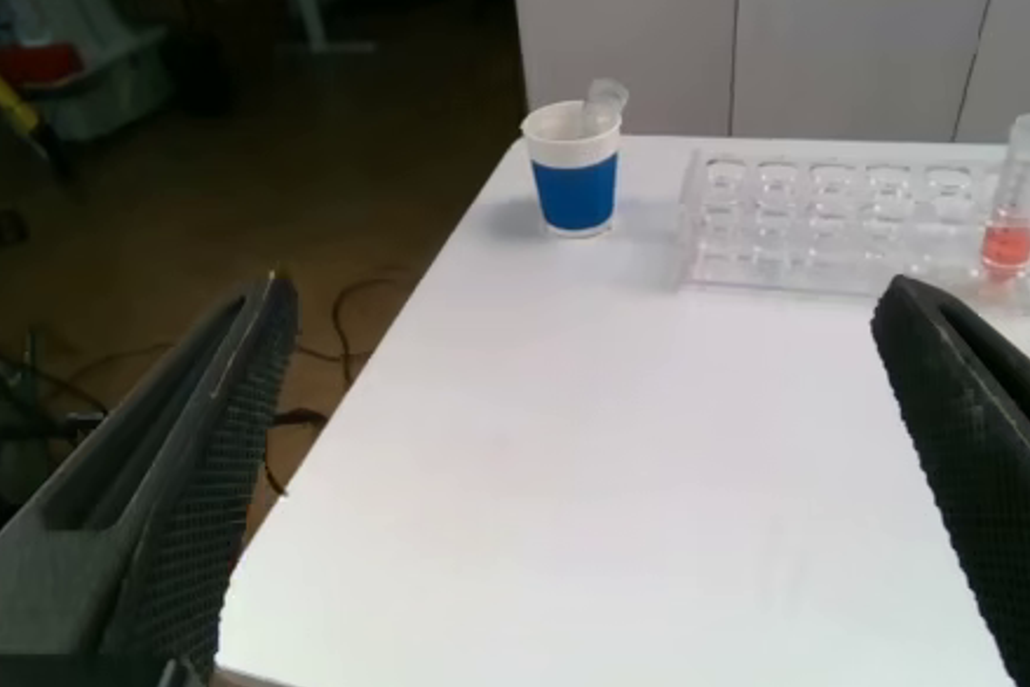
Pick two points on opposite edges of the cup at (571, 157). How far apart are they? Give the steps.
Physical size ≈ 10.9 cm
Edge pixels: (571, 101), (571, 235)
Apparent size = 235 - 101 = 134 px
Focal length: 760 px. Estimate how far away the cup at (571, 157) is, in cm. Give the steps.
Depth = focal length * physical size / apparent size = 760 * 10.9 / 134 = 61.8 cm
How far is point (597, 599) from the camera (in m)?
0.376
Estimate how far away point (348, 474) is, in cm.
46.0
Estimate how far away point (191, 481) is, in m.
0.085
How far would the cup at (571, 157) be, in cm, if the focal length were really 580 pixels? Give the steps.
Depth = focal length * physical size / apparent size = 580 * 10.9 / 134 = 47.2 cm
